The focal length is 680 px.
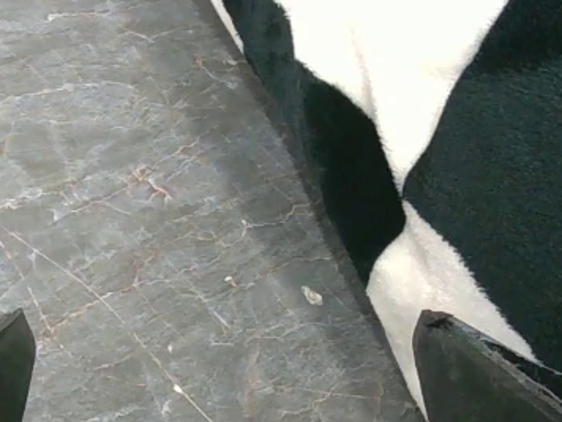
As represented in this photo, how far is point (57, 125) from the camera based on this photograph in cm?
30.3

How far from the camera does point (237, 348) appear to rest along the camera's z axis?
9.95 inches

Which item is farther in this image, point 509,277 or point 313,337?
point 313,337

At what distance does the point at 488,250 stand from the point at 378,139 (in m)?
0.054

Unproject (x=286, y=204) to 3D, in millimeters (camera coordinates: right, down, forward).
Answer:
(2, -2, 308)

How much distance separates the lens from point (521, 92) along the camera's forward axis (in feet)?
0.556

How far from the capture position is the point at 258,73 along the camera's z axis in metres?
0.299

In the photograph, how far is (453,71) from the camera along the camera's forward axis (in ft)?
0.609

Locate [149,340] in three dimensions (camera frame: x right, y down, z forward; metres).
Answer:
(-0.048, 0.047, 0.245)

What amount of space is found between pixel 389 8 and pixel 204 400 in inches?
5.54

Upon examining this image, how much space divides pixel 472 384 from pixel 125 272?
172 mm

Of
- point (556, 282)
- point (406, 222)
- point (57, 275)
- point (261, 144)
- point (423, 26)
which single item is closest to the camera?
point (556, 282)

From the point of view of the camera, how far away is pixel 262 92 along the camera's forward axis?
1.172 feet

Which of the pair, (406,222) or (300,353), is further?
(300,353)

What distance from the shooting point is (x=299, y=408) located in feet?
0.799

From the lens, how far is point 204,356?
0.247m

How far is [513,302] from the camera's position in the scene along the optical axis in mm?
180

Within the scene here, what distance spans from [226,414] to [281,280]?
65 mm

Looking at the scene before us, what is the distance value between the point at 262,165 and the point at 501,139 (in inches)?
6.26

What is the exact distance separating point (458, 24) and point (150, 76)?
0.637 ft

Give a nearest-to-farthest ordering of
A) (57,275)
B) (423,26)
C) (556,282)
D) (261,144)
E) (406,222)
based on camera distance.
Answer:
(556,282), (423,26), (406,222), (57,275), (261,144)

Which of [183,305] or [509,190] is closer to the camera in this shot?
[509,190]

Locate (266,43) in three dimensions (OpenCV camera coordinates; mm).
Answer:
(-7, -67, 278)
